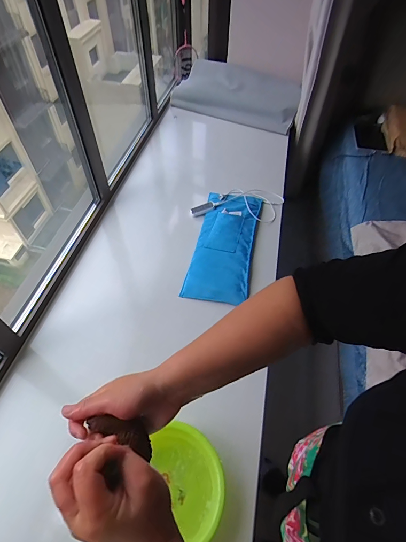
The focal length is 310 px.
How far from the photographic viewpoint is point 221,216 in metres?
1.44

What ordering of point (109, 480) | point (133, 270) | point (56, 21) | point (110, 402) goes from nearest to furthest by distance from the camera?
point (109, 480), point (110, 402), point (56, 21), point (133, 270)

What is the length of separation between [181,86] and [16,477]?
2517 millimetres

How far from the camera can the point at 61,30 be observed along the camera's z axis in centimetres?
100.0

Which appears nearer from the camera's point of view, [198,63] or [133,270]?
[133,270]

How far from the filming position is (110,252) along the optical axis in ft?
6.21

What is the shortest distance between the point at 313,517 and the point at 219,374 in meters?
0.22

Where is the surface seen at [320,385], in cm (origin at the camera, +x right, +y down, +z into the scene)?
(48.4, 47.1, 126.6)

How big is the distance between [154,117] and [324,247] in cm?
141.0

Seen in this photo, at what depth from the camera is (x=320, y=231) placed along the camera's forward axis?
5.939ft

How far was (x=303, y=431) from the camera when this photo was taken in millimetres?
1262

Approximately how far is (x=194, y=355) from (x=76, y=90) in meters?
1.19

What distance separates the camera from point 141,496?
276 millimetres

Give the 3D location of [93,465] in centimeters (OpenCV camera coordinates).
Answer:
(-9.7, 17.1, 27.1)

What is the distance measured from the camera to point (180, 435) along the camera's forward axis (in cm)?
86.1

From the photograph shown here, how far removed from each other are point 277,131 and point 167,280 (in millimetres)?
1273

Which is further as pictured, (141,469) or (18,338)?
(18,338)

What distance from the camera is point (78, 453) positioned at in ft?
0.96

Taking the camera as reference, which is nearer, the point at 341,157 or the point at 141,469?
the point at 141,469

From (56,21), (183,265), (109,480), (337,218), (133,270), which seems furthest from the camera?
(183,265)

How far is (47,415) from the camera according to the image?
1208mm

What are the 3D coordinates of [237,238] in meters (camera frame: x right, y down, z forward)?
(0.153, -0.146, 1.365)

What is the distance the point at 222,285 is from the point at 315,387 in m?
0.57
